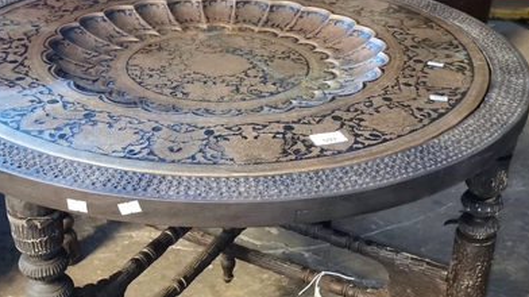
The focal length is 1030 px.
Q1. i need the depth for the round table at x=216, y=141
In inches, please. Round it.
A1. 45 in

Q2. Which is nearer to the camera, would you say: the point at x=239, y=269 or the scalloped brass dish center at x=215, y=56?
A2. The scalloped brass dish center at x=215, y=56

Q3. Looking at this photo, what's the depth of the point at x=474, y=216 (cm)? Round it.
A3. 126 cm

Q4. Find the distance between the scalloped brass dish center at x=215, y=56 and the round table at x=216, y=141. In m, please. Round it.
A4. 0.29 m

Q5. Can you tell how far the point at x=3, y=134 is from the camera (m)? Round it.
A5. 1.15 m

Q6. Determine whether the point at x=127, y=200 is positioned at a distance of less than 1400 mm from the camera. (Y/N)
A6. Y

